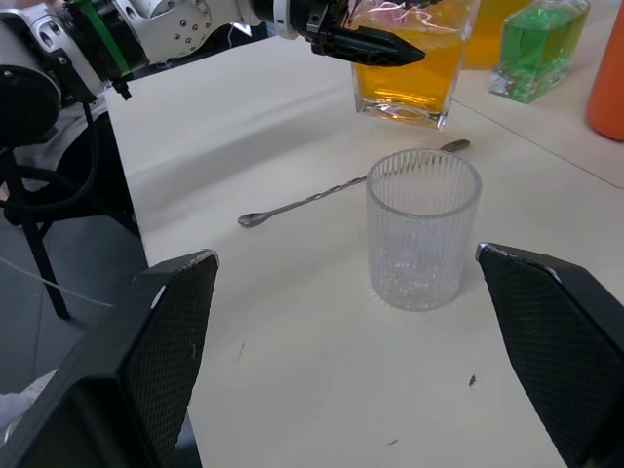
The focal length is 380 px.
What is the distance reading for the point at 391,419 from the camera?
0.219 meters

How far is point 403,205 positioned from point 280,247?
0.363ft

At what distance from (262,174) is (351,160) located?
0.094 meters

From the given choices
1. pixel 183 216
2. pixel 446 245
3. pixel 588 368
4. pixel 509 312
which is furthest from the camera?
pixel 183 216

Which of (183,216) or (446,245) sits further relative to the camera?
(183,216)

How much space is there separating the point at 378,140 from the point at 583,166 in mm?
199

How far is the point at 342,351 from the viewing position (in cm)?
25.3

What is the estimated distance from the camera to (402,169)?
25.6cm

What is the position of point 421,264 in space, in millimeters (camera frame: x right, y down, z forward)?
(67, 21, 235)

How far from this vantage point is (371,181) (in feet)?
0.789

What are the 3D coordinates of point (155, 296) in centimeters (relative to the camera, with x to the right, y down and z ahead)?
(-2.9, 1.2, 6.9)

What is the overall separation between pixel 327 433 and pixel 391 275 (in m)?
0.105

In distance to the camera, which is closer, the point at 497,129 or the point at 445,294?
the point at 445,294

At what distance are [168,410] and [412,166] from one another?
224mm

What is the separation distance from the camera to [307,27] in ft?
0.988

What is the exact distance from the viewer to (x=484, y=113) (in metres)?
0.441

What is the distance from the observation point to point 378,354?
249 millimetres

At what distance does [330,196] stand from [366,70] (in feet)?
0.396

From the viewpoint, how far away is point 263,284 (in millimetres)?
299

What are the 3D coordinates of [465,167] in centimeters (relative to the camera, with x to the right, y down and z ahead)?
(9.7, -4.0, 24.0)

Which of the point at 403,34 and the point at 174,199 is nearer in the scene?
the point at 403,34

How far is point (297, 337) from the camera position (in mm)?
263

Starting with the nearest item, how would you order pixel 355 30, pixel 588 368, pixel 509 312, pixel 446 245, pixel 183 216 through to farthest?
pixel 588 368 → pixel 509 312 → pixel 446 245 → pixel 355 30 → pixel 183 216
